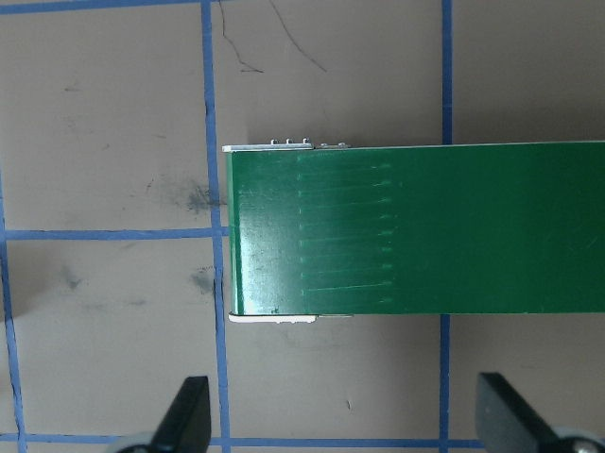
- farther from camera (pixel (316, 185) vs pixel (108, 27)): pixel (108, 27)
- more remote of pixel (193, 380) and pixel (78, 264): pixel (78, 264)
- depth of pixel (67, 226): 48 cm
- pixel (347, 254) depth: 40 cm
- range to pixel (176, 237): 47 cm
